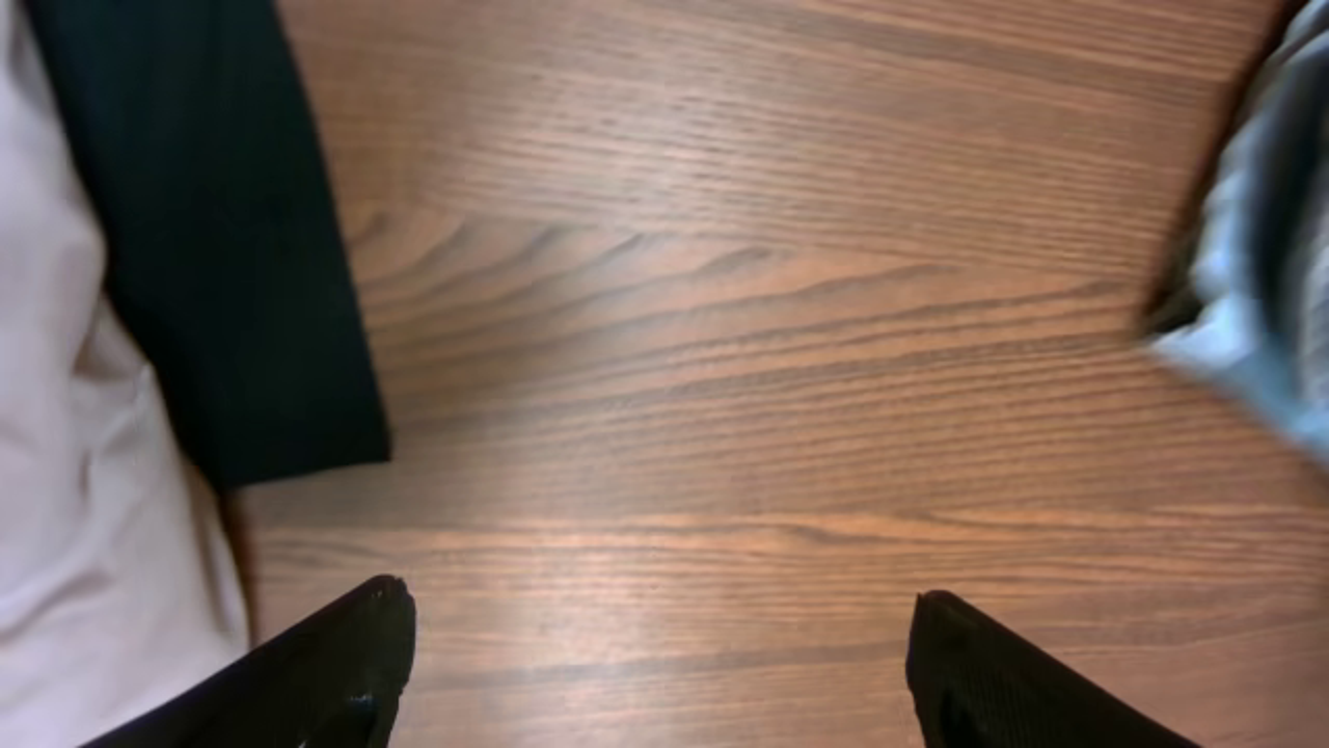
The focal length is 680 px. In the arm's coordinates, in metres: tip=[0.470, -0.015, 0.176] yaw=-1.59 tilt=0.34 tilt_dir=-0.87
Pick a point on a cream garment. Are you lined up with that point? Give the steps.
Cream garment: at (121, 609)
Spot straight below the gripper: (548, 357)
Error right in the image ~ -0.142 m
Error up in the image ~ -0.070 m
Image right, in the arm's axes = (cos(yaw), sin(yaw)) = (cos(-1.59), sin(-1.59)) = (-0.019, -1.000)
Image up, in the arm's axes = (-sin(yaw), cos(yaw)) = (1.000, -0.019)
Move = error right * image right + error up * image up = -0.142 * (-0.019, -1.000) + (-0.070) * (1.000, -0.019) = (-0.067, 0.143) m
New position = tip + move = (0.470, -0.015) + (-0.067, 0.143) = (0.403, 0.128) m
Length of the move = sqrt((-0.067)**2 + 0.143**2) = 0.158 m
Lined up (within 0.02 m)? 0.158 >= 0.02, so no
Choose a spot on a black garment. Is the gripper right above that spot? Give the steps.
Black garment: at (173, 69)
Spot straight below the gripper: (548, 357)
Error right in the image ~ -0.108 m
Error up in the image ~ 0.096 m
Image right, in the arm's axes = (cos(yaw), sin(yaw)) = (cos(-1.59), sin(-1.59)) = (-0.019, -1.000)
Image up, in the arm's axes = (-sin(yaw), cos(yaw)) = (1.000, -0.019)
Move = error right * image right + error up * image up = -0.108 * (-0.019, -1.000) + 0.096 * (1.000, -0.019) = (0.098, 0.106) m
New position = tip + move = (0.470, -0.015) + (0.098, 0.106) = (0.568, 0.091) m
Length of the move = sqrt(0.098**2 + 0.106**2) = 0.144 m
Lined up (within 0.02 m)? 0.144 >= 0.02, so no
